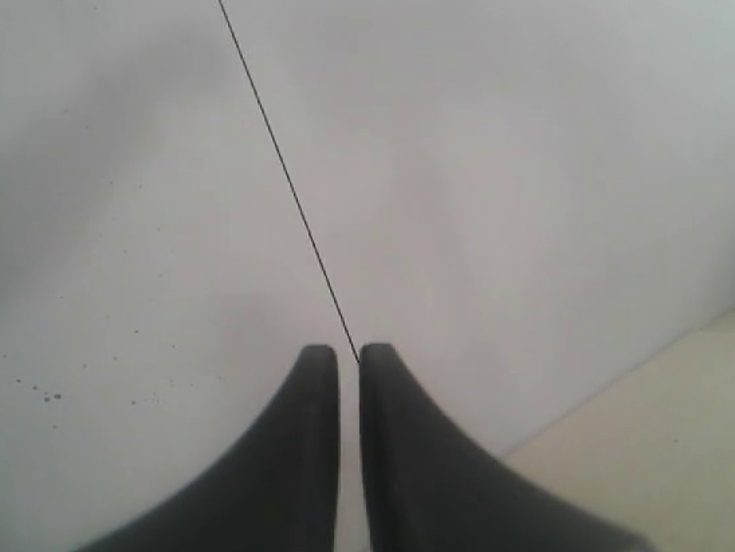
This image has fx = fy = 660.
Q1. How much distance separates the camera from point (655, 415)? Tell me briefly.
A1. From the lens, point (655, 415) is about 88.0 cm away.

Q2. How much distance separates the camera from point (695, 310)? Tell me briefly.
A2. From the lens, point (695, 310) is about 104.3 cm away.

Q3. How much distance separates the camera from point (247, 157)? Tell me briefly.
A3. From the lens, point (247, 157) is about 70.9 cm away.

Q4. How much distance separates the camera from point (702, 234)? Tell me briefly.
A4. From the lens, point (702, 234) is about 102.6 cm away.

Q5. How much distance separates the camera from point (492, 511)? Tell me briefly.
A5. From the lens, point (492, 511) is about 6.3 cm away.

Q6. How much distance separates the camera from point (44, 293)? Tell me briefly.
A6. From the lens, point (44, 293) is about 63.6 cm away.

